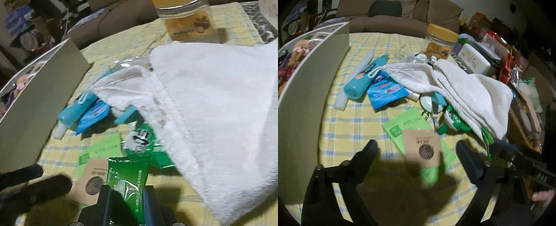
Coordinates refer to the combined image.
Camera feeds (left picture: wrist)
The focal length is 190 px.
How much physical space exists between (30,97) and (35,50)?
4.876 ft

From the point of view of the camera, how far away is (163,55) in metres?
0.241

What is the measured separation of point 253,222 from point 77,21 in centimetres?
169.2

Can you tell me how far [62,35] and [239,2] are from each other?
1209 mm

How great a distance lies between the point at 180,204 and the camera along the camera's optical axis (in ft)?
0.514

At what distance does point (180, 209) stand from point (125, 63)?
0.731 ft

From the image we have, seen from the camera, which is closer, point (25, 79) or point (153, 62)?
point (153, 62)

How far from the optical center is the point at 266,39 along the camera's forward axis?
0.883 feet

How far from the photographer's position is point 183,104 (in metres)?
0.194

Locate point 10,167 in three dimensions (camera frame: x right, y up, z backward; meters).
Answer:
(-0.214, -0.085, -0.259)

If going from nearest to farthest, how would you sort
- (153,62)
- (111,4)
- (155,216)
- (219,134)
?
1. (155,216)
2. (219,134)
3. (153,62)
4. (111,4)

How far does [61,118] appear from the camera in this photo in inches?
12.19

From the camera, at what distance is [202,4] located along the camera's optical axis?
26.7cm

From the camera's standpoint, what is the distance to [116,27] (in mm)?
1063

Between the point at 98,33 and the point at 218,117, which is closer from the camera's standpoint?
the point at 218,117

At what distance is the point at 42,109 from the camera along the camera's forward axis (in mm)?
345

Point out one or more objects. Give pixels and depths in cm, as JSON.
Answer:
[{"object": "green sachet", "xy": [128, 186], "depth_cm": 12.5}]

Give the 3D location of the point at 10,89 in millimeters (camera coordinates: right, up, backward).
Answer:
(-441, 98, -558)
